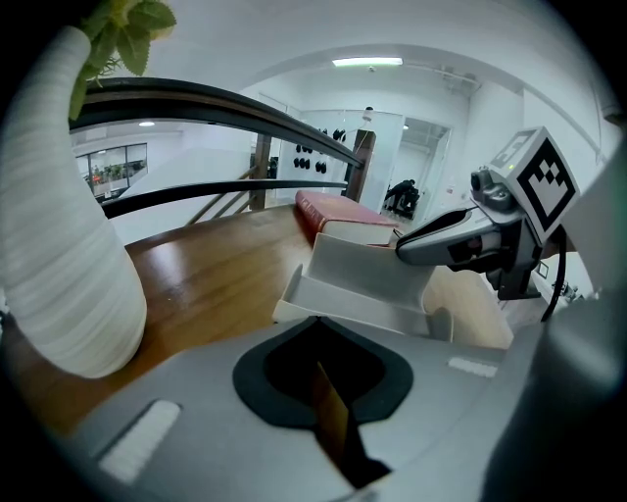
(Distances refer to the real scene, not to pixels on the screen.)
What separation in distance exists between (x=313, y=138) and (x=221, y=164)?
1.628 metres

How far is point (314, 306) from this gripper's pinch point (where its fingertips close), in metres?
0.034

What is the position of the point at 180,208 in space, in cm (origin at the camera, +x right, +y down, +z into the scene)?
(-149.8, -43.7, 127.4)

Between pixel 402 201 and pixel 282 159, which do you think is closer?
pixel 282 159

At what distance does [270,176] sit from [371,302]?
424.8cm

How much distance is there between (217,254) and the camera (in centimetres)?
18.0

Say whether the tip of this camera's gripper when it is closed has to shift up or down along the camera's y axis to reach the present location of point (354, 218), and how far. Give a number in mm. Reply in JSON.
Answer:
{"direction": "up", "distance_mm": 108}

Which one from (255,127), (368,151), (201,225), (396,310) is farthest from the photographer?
(368,151)

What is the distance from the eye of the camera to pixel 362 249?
0.532 ft

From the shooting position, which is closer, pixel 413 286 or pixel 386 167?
pixel 413 286

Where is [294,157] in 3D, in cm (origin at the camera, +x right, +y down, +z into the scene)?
(-57.2, -238.3, 352.6)

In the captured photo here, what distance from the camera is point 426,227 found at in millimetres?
160

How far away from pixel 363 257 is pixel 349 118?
3.704 meters

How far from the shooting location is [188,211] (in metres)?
1.365

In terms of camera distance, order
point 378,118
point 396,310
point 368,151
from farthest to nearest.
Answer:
point 378,118 → point 368,151 → point 396,310

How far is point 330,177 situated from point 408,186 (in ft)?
7.640

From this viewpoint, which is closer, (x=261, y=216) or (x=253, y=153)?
(x=261, y=216)

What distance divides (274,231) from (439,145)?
13.857 feet

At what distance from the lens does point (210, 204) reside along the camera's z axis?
1.534 metres

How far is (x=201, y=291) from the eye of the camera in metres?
0.125

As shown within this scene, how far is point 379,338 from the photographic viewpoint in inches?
2.76

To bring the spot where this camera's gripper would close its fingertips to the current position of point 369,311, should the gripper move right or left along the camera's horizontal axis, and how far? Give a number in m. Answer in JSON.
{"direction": "right", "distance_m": 0.049}

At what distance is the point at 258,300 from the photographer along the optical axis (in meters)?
0.135

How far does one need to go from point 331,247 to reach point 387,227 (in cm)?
17.9

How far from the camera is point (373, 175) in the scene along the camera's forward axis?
2754 millimetres

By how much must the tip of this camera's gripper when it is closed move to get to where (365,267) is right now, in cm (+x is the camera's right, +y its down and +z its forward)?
(4.8, -3.2, 5.1)

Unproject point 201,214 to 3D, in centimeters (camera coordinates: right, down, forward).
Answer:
(-137.3, -40.2, 149.2)
